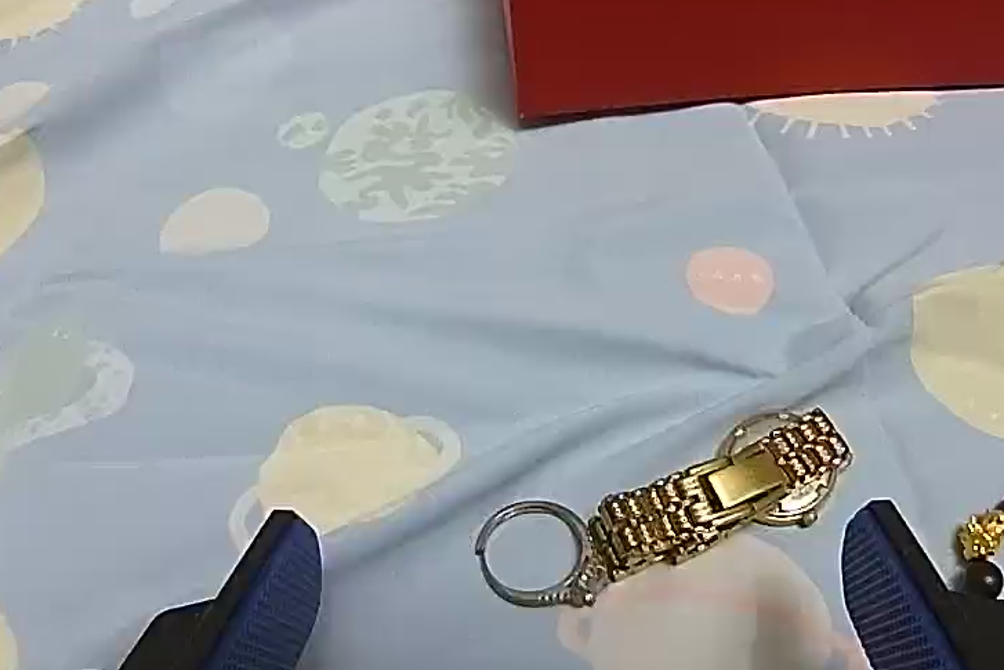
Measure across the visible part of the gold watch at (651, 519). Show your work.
Real size ~ 7.1 cm
Edges: (484, 579), (850, 449)
Size in pixels = sqrt((850 - 484)**2 + (579 - 449)**2) = 388 px
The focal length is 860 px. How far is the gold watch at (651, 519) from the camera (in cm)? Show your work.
Depth = focal length * real size / size in pixels = 860 * 7.1 / 388 = 15.7 cm
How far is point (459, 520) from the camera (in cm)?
15.0
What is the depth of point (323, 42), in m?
0.245
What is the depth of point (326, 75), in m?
0.236
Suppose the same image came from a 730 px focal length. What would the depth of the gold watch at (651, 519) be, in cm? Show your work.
Depth = focal length * real size / size in pixels = 730 * 7.1 / 388 = 13.4 cm
